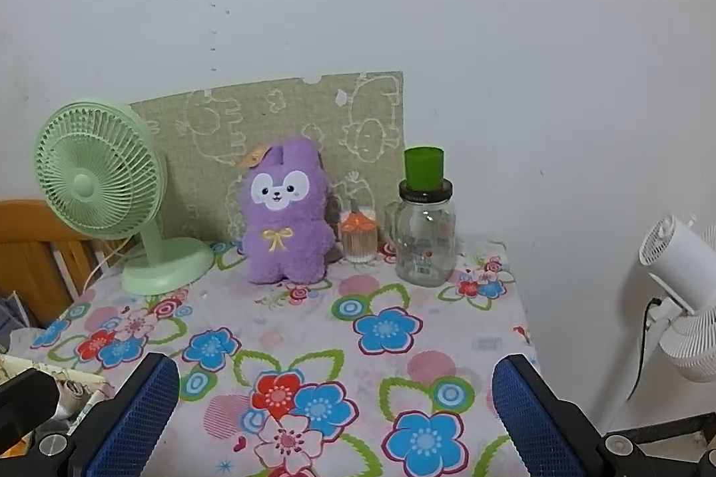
If the green desk fan slid steadily leftward across the picture while the purple plush toy stayed put, would their side-to-side gap shrink at first?
Answer: no
Which side of the green desk fan is the inner side, facing the purple plush toy, in the image, left or right?
Answer: right
